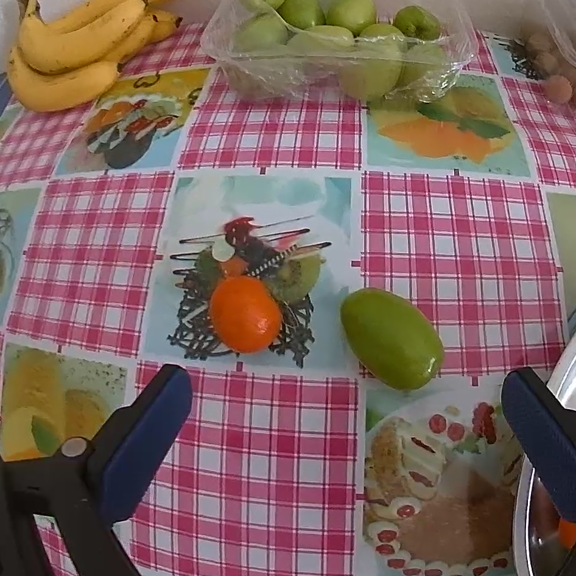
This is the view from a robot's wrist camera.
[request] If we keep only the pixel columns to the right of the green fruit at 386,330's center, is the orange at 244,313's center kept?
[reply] no
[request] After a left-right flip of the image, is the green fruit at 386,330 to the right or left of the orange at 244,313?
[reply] left
